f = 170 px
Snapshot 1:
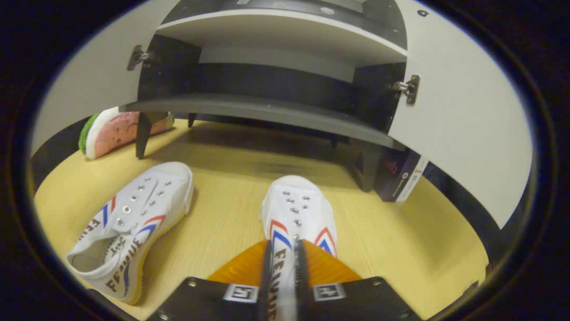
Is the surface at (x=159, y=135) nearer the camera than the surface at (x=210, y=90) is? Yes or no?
Yes.
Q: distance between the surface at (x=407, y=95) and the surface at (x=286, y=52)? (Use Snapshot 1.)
13.3 inches.
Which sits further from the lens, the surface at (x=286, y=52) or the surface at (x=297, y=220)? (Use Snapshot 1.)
The surface at (x=286, y=52).
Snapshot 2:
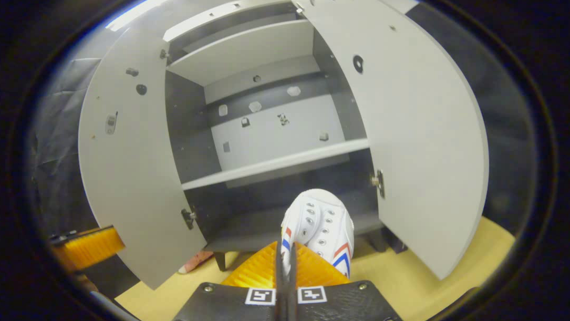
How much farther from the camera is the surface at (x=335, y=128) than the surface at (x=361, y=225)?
11.9 inches.
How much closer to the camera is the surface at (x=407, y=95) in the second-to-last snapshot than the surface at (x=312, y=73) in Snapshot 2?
14.2 inches.
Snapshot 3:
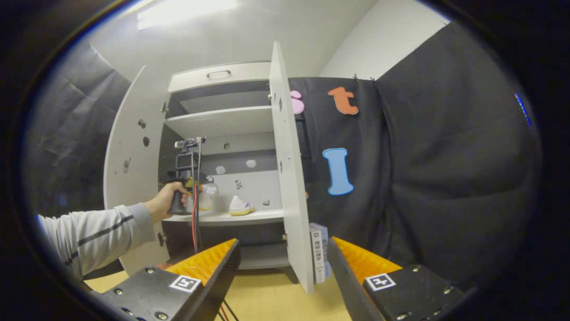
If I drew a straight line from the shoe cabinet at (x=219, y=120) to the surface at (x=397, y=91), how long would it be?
45.6 inches.
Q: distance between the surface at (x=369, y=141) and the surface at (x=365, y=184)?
12.7 inches.
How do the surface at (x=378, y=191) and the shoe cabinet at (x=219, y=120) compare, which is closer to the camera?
The shoe cabinet at (x=219, y=120).
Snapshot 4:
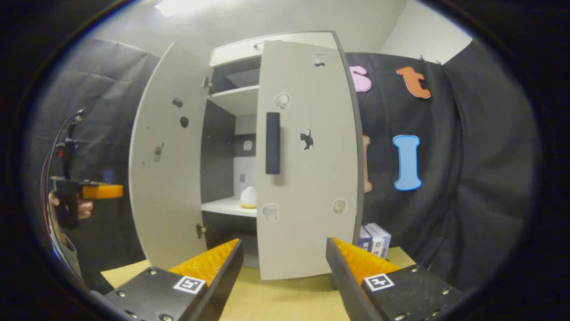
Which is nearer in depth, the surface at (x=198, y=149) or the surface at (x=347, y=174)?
The surface at (x=347, y=174).
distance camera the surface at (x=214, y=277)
2.8 inches.
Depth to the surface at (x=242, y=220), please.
27.2 inches.
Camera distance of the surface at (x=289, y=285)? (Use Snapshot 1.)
3.1 inches.
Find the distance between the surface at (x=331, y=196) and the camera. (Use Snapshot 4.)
15.0 inches.
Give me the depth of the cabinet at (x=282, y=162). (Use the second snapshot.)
12.7 inches.
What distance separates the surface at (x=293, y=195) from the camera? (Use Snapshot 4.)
14.3 inches.
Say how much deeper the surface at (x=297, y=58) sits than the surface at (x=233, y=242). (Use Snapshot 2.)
8.5 inches.
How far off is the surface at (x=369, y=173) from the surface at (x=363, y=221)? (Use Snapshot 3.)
13.5 inches.
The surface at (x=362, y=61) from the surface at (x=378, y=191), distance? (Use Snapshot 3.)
56.3 inches.
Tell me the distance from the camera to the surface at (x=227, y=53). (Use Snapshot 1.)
14.4 inches.
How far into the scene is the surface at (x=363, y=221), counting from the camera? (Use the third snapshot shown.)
35.6 inches.
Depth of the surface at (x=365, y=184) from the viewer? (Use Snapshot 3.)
36.9 inches.
